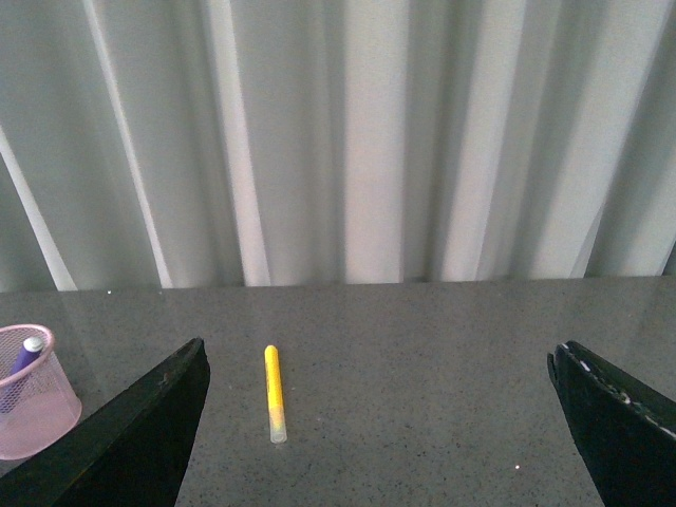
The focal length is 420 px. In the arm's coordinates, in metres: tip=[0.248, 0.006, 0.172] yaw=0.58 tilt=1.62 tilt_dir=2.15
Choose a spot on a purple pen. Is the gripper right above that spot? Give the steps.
Purple pen: at (32, 349)
Where the gripper would land: below the image
Offset right in the image: about -0.309 m
Offset up in the image: about 0.236 m
Image right, in the arm's axes = (cos(yaw), sin(yaw)) = (cos(0.58), sin(0.58)) = (0.836, 0.548)
Image up, in the arm's axes = (-sin(yaw), cos(yaw)) = (-0.548, 0.836)
Move = offset right * image right + offset up * image up = -0.309 * (0.836, 0.548) + 0.236 * (-0.548, 0.836) = (-0.388, 0.028) m
New position = tip + move = (0.248, 0.006) + (-0.388, 0.028) = (-0.140, 0.034) m
Distance to move = sqrt((-0.388)^2 + 0.028^2) = 0.389 m
Lined up (within 0.02 m)? 0.389 >= 0.02, so no
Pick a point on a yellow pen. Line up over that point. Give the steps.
Yellow pen: at (276, 401)
Where the gripper would land: below the image
Offset right in the image: about -0.085 m
Offset up in the image: about 0.250 m
Image right, in the arm's axes = (cos(yaw), sin(yaw)) = (cos(0.58), sin(0.58)) = (0.836, 0.548)
Image up, in the arm's axes = (-sin(yaw), cos(yaw)) = (-0.548, 0.836)
Move = offset right * image right + offset up * image up = -0.085 * (0.836, 0.548) + 0.250 * (-0.548, 0.836) = (-0.208, 0.162) m
New position = tip + move = (0.248, 0.006) + (-0.208, 0.162) = (0.040, 0.168) m
Distance to move = sqrt((-0.208)^2 + 0.162^2) = 0.264 m
Already lined up (within 0.02 m)? 0.264 >= 0.02, so no
